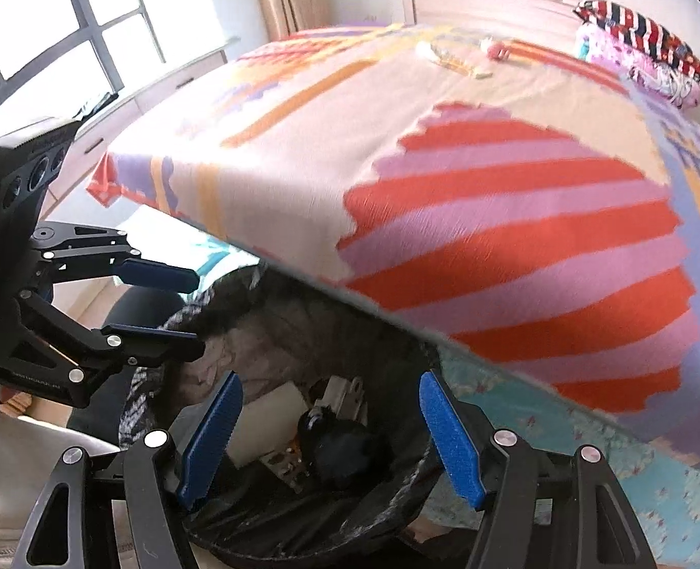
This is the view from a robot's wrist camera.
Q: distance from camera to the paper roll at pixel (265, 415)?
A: 29.1 centimetres.
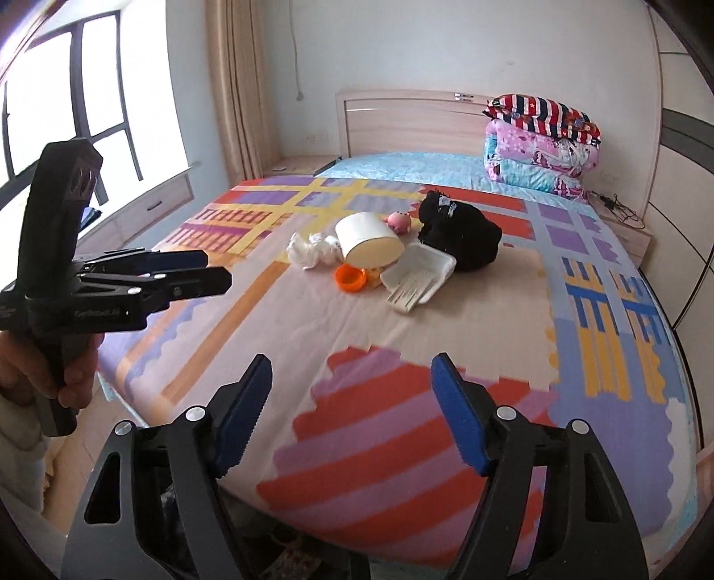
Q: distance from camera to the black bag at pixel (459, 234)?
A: 24.0 centimetres.
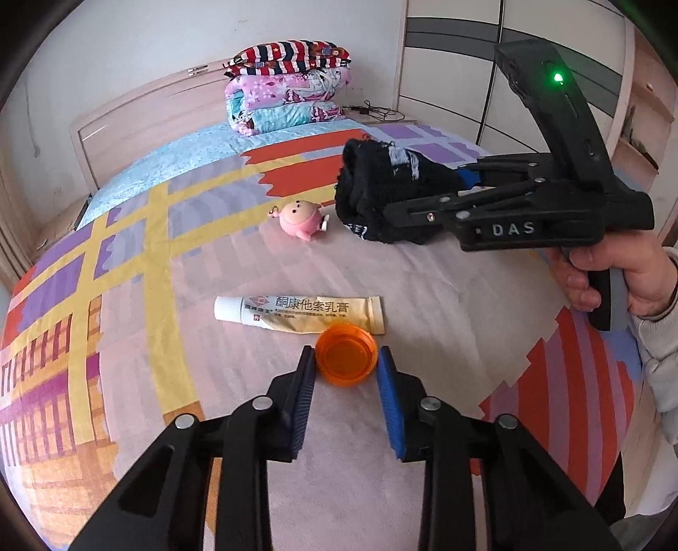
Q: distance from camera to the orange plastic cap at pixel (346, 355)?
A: 12.7 centimetres.
